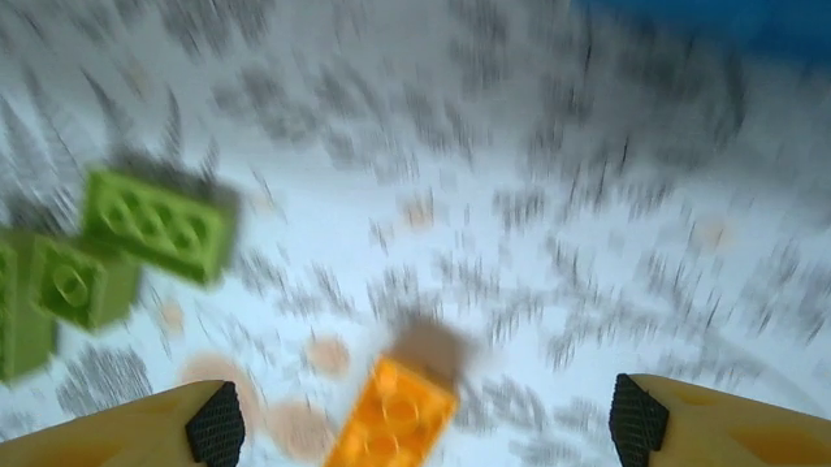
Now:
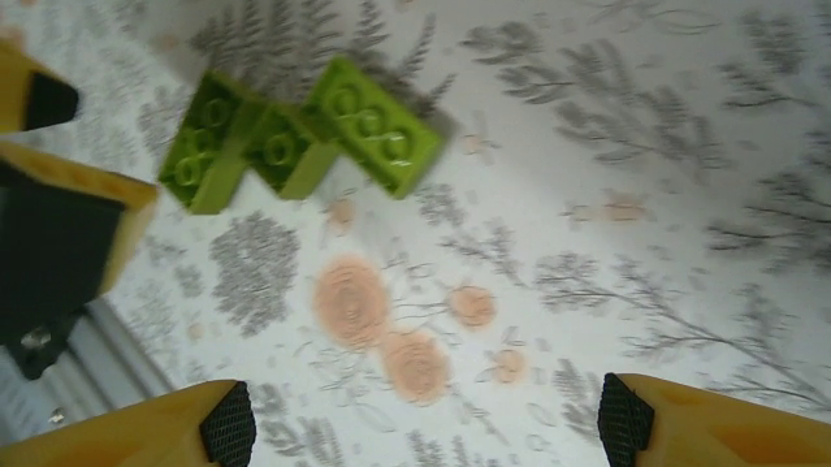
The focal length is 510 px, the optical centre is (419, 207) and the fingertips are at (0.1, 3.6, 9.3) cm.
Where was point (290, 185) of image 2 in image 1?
[98, 318]
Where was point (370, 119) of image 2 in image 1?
[155, 218]
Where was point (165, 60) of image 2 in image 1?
out of view
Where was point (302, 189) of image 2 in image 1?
[117, 313]
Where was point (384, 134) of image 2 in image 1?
[173, 228]
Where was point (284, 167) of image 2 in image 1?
[85, 300]
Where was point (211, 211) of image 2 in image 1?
[34, 370]
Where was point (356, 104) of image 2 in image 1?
[134, 209]
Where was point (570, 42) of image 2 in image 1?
[306, 70]
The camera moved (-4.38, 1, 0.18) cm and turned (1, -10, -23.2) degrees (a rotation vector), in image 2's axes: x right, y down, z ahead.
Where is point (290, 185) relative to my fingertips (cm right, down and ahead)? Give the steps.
Same point in image 1: (98, 318)
Lens distortion: small
With the camera's turn undone = (98, 318) rotated by (-1, 10, 23.2) degrees = (192, 210)
Parallax in x = 192 − 290 = -98 px
Pixels from centre = 192 − 419 = -227 px
Depth = (focal length × move right − pixels from centre × move ahead) / parallax = (510 × (-4.38) − (-227) × 0.18) / (-98) = (-2233.8 − (-40.86)) / (-98) = -2192.94 / (-98) = 22.4 cm
Right of the camera = (x − centre x) × depth / focal length = (290 − 419) × 22.4 / 510 = -5.7 cm
Down from the camera = (y − centre y) × depth / focal length = (185 − 207) × 22.4 / 510 = -1.0 cm
From the fingertips = (right, down, depth) − fingertips = (-5.7, -1.0, 22.4) − (0.1, 3.6, 9.3) = (-5.8, -4.6, 13.1) cm
Between the fingers? no
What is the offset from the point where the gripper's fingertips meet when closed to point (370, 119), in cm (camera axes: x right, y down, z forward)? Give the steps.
Same point in image 1: (155, 218)
Lens distortion: small
With the camera's turn undone = (155, 218) rotated by (-1, 10, 23.2) degrees = (271, 145)
Parallax in x = 271 − 370 = -99 px
Pixels from centre = 271 − 419 = -148 px
Depth = (focal length × move right − pixels from centre × move ahead) / parallax = (510 × (-4.38) − (-148) × 0.18) / (-99) = (-2233.8 − (-26.64)) / (-99) = -2207.16 / (-99) = 22.3 cm
Right of the camera = (x − centre x) × depth / focal length = (370 − 419) × 22.3 / 510 = -2.1 cm
Down from the camera = (y − centre y) × depth / focal length = (119 − 207) × 22.3 / 510 = -3.8 cm
From the fingertips = (right, down, depth) − fingertips = (-2.1, -3.8, 22.3) − (0.1, 3.6, 9.3) = (-2.2, -7.4, 13.0) cm
Between the fingers? no
